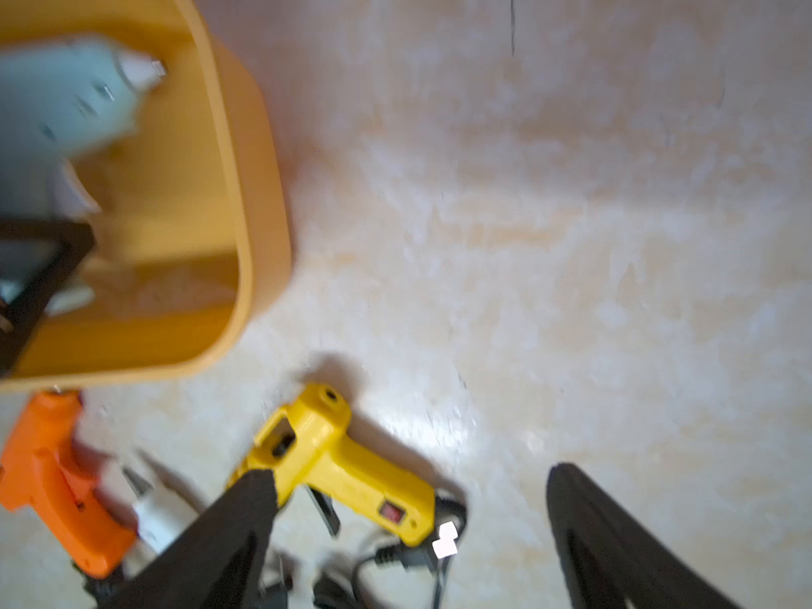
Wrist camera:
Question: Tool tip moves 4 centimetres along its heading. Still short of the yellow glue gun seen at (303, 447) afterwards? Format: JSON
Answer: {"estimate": true}

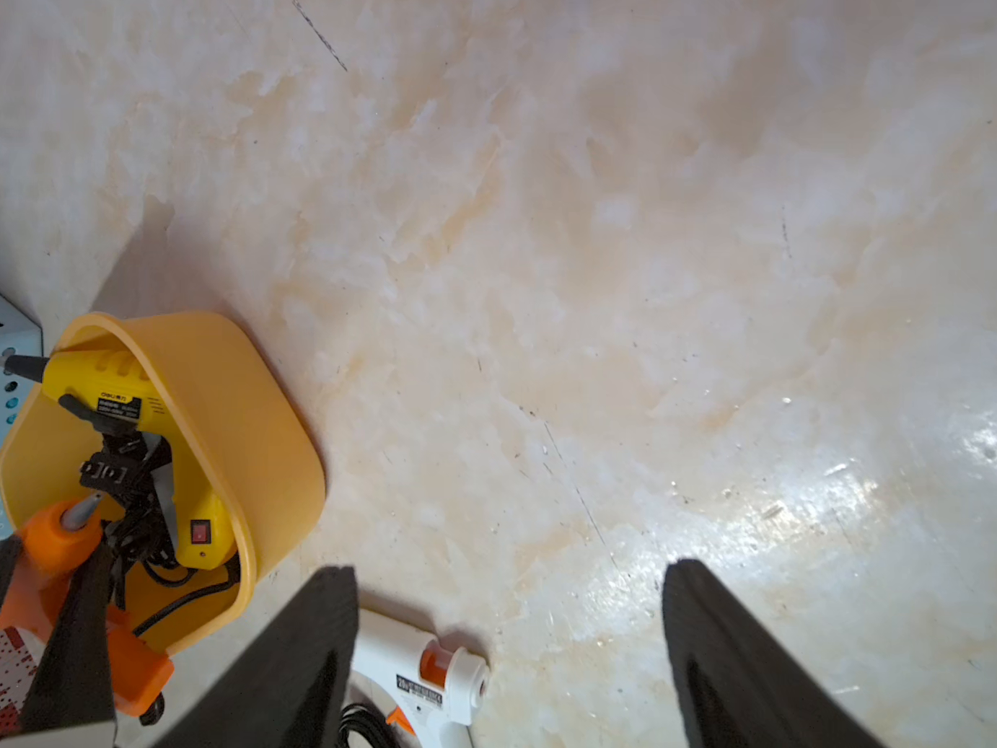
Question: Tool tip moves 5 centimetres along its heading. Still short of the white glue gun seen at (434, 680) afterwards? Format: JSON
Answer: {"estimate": true}

